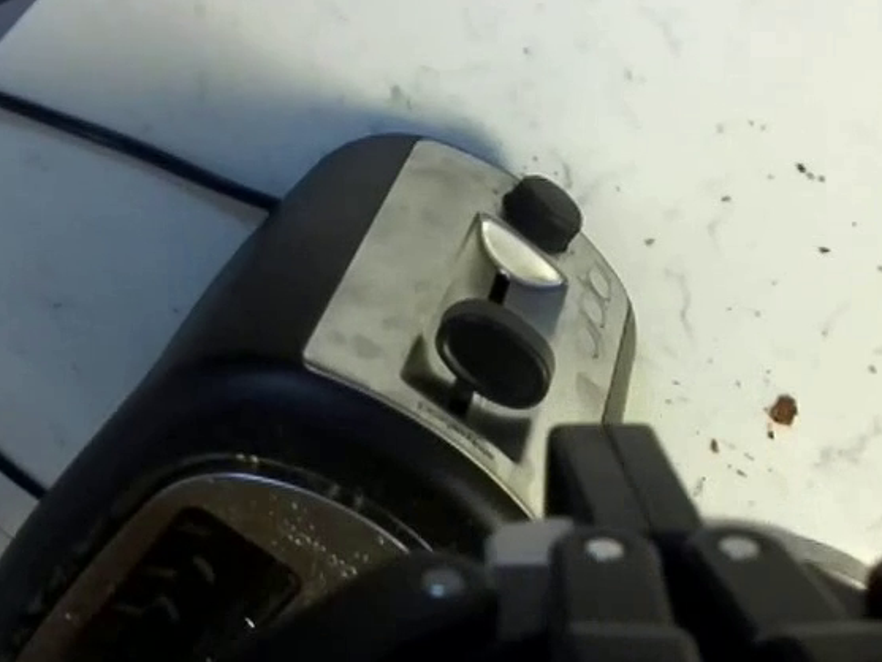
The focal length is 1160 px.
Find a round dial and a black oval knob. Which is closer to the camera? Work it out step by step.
Round dial: pixel (543, 214), depth ≈ 40.0 cm
Black oval knob: pixel (496, 352), depth ≈ 32.1 cm
Compare the depths: 32.1 < 40.0
Answer: black oval knob
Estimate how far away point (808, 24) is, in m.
0.394
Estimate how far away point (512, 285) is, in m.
0.396
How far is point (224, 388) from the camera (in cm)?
30.3
